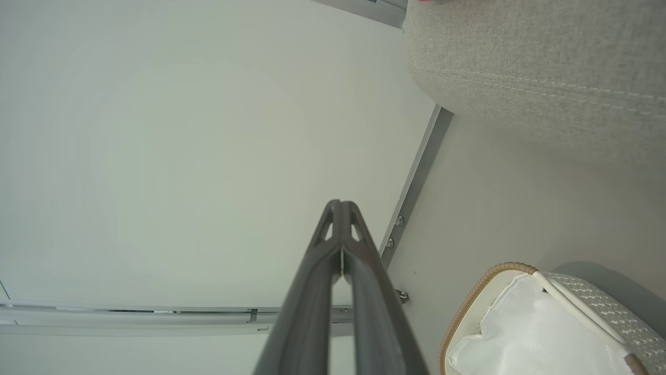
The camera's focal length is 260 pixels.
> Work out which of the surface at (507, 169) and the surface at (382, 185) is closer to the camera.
The surface at (507, 169).
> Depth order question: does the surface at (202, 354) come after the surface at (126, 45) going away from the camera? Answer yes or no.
Yes.
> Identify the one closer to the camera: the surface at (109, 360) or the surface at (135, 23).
The surface at (135, 23).
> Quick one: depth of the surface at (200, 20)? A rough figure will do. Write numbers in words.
Fifty-three centimetres.
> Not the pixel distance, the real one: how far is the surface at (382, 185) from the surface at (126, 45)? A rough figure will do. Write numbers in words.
Seventy-two centimetres.
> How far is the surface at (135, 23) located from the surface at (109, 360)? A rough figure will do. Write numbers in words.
Ninety-one centimetres.
